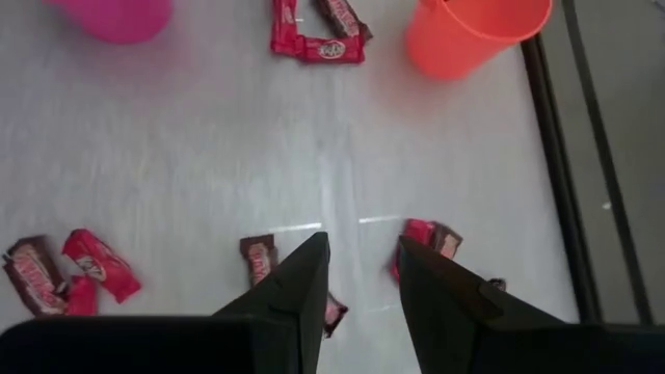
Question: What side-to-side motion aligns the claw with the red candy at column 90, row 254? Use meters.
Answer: left 0.249

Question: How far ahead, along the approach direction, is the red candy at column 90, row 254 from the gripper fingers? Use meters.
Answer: 0.187

